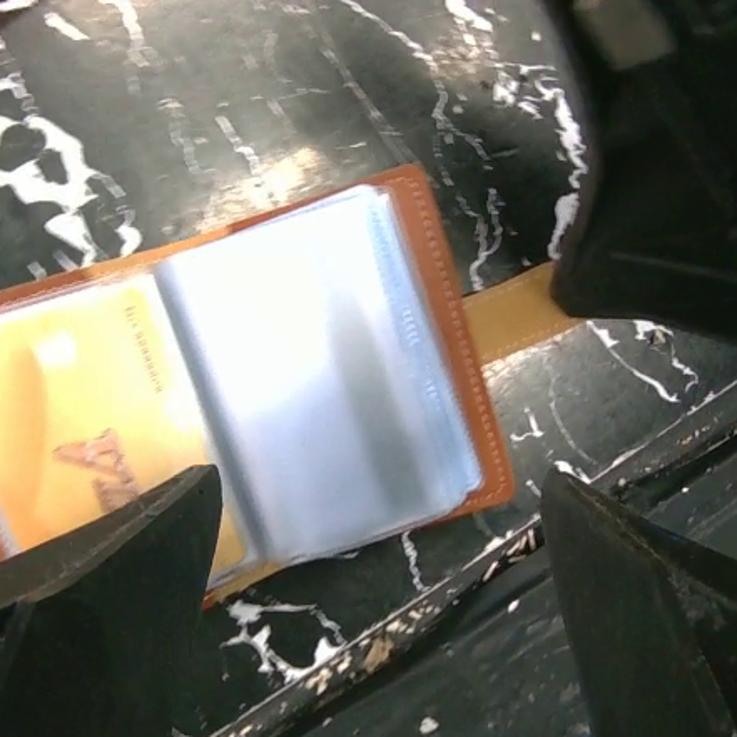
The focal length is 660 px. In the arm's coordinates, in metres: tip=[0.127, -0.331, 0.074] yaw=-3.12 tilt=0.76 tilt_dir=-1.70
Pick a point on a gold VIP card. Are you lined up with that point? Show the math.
Gold VIP card: at (67, 393)
Going straight down, the gripper lands at: (359, 450)
Gap right in the picture ≈ -0.078 m
Gap up in the picture ≈ 0.019 m
Picture right, in the arm's axes = (cos(yaw), sin(yaw)) = (cos(-3.12), sin(-3.12)) = (-1.000, -0.022)
Picture up, in the arm's axes = (-sin(yaw), cos(yaw)) = (0.022, -1.000)
Move = gap right * picture right + gap up * picture up = -0.078 * (-1.000, -0.022) + 0.019 * (0.022, -1.000) = (0.078, -0.017) m
Target = tip + move = (0.127, -0.331) + (0.078, -0.017) = (0.205, -0.348) m
Distance to move = sqrt(0.078^2 + (-0.017)^2) = 0.080 m
Lined up (within 0.02 m)? 0.080 >= 0.02, so no
